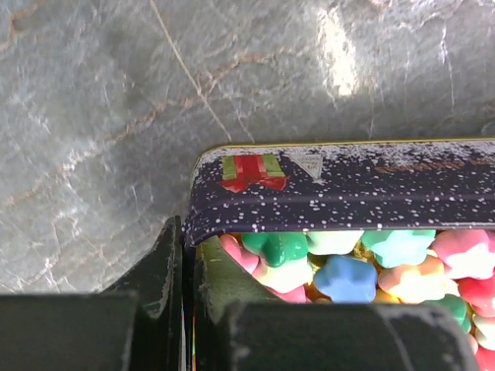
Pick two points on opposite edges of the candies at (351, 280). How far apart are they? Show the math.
Actual size ≈ 2.4 cm
Opposite edges: (314, 276), (377, 283)
Size in the image = √((377 − 314)² + (283 − 276)²) = 63 px
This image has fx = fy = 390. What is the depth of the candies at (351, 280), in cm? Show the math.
Depth = focal length × actual size ÷ size in the image = 390 × 2.4 ÷ 63 = 14.9 cm
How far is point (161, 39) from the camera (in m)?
0.128
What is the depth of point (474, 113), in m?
0.141
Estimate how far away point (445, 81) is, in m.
0.135
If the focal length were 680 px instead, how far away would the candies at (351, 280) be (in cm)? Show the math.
Depth = focal length × actual size ÷ size in the image = 680 × 2.4 ÷ 63 = 25.9 cm
